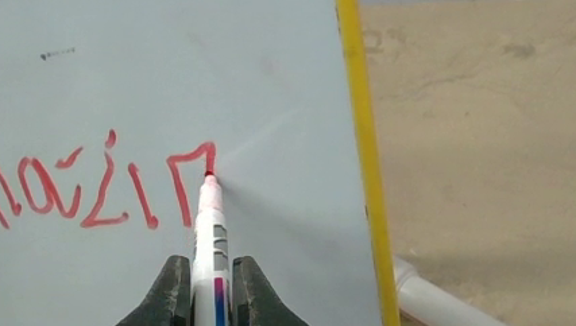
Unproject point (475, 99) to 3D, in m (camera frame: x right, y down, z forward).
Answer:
(0.142, -0.048, 0.472)

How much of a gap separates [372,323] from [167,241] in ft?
0.283

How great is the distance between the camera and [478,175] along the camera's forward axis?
16.76 inches

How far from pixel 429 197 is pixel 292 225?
22.9 cm

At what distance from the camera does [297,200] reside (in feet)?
0.685

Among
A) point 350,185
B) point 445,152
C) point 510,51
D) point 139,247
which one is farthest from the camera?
point 510,51

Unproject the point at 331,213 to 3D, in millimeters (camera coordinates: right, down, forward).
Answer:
(15, 18, 208)

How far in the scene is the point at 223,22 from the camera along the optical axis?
0.185 meters

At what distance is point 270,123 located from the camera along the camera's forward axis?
0.649ft

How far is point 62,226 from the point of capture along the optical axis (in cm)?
23.7

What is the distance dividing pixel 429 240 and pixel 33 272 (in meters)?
0.256

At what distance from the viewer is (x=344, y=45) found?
0.181 metres

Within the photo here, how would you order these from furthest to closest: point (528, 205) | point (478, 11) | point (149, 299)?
point (478, 11), point (528, 205), point (149, 299)

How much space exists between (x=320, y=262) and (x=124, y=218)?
79 mm

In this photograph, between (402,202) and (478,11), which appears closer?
(402,202)

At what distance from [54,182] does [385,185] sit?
0.267 meters

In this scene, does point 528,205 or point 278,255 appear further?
point 528,205

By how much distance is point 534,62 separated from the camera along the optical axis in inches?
19.00

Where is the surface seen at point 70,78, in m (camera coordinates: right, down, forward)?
(-0.078, -0.030, 0.205)

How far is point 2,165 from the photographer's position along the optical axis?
0.752 ft

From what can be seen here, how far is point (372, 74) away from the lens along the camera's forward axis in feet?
1.707

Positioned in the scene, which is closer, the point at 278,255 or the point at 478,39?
the point at 278,255

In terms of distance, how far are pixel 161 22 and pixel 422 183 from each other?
285mm
